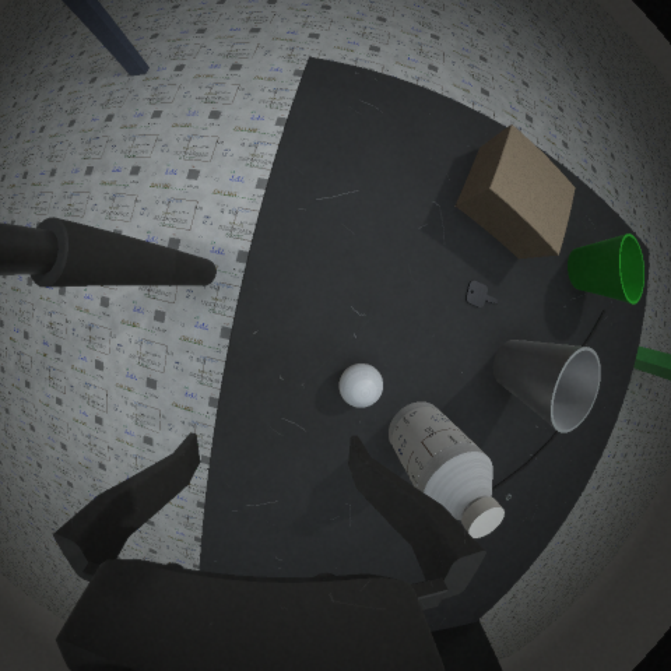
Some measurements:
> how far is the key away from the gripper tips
about 271mm
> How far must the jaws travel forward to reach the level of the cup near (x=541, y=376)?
about 54mm
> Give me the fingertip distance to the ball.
about 132mm
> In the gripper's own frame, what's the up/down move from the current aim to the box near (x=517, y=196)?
179mm up
